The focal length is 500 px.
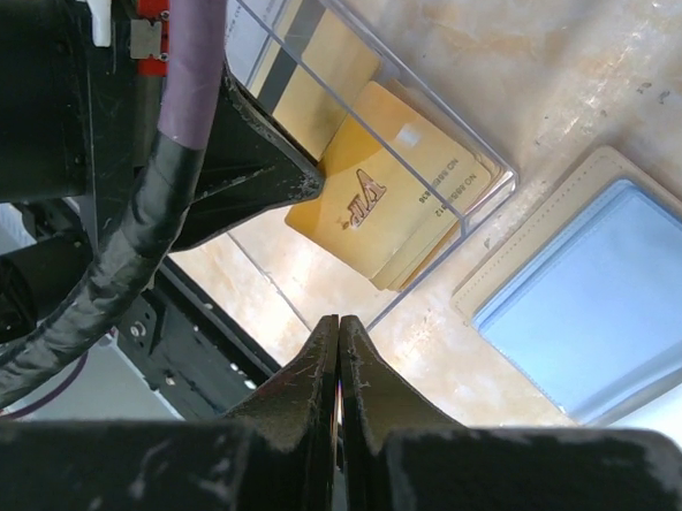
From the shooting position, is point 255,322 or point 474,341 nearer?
point 474,341

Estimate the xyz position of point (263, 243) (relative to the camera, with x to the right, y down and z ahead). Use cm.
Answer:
(-4.9, -0.8, 31.8)

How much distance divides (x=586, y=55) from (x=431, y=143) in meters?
0.066

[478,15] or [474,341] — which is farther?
[474,341]

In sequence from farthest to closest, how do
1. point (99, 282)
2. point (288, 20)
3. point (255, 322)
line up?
1. point (255, 322)
2. point (288, 20)
3. point (99, 282)

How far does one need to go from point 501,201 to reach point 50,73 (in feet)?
0.557

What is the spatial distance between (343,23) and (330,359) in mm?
175

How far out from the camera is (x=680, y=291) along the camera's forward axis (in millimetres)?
176

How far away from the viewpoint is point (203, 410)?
43.1cm

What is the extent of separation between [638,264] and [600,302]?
22 millimetres

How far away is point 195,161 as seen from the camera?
101 mm

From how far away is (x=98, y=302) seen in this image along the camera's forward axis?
119 millimetres

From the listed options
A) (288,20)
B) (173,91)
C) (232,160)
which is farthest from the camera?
(288,20)

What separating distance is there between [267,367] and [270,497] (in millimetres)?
339

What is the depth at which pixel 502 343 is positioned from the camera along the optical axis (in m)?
0.228

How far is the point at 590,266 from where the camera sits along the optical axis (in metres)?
0.192

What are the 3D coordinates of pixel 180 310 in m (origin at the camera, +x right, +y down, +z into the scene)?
(-0.128, 0.044, 0.402)

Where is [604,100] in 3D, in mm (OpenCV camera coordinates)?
(96, -56, 178)

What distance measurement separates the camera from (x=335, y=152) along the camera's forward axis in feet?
0.781

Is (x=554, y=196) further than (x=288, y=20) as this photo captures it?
No

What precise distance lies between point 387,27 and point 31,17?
138 millimetres

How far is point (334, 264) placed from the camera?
287 millimetres

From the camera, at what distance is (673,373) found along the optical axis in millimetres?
188
